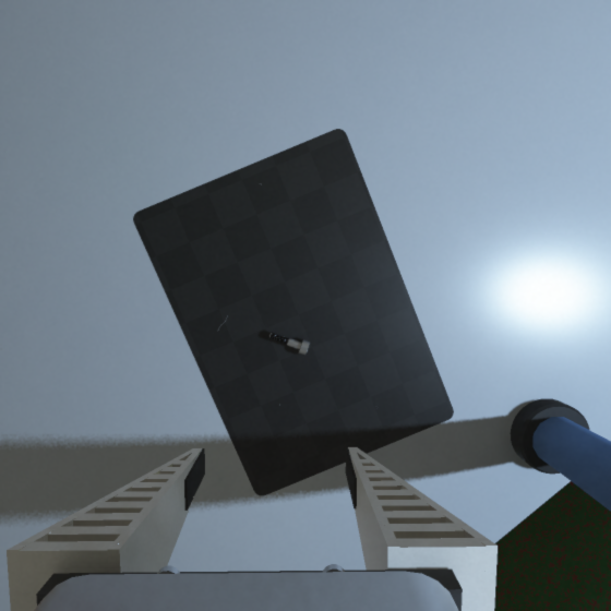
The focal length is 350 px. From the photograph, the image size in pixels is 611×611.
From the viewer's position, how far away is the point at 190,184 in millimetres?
408

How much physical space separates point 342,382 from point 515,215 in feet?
0.97

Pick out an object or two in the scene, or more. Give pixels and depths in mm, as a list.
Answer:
- bolt (292, 343): 411 mm

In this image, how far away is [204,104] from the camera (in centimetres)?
40.2

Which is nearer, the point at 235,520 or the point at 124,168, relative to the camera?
the point at 124,168

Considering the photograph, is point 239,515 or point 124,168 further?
point 239,515

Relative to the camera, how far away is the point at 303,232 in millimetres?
416

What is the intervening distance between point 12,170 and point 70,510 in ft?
1.37

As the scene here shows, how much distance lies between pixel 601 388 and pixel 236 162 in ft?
1.76

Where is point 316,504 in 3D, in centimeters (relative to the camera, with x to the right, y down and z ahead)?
(1.5, 25.5, 44.2)

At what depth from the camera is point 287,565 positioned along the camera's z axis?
1.467 feet

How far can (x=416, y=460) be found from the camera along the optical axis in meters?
0.44

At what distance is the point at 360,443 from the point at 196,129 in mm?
430

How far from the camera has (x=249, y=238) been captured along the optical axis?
41.4cm

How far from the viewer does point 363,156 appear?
41.1 centimetres

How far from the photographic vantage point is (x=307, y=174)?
0.41 m

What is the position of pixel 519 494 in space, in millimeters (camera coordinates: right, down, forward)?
(279, 246, 449)
